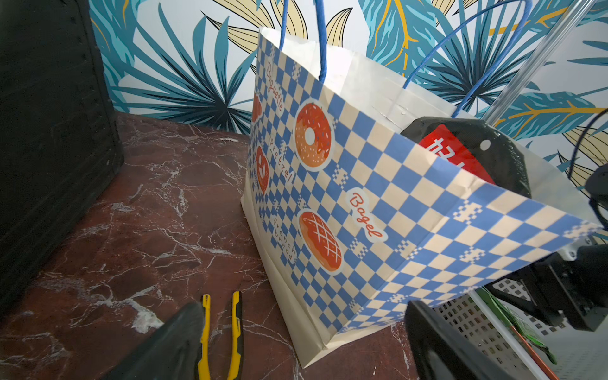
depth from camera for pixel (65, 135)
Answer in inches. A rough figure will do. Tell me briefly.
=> Relative to the camera, pixel (65, 135) sits at a depth of 10 in.
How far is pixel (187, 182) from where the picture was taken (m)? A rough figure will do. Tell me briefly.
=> Pixel (187, 182) has a depth from the camera of 0.42 m.
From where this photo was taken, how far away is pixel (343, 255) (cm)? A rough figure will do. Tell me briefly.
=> The camera sees pixel (343, 255) at a depth of 16 cm.
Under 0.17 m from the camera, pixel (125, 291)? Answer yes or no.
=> No
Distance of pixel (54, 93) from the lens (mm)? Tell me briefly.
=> The range from the camera to pixel (54, 93) is 225 mm.
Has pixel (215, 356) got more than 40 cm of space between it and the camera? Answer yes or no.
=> No
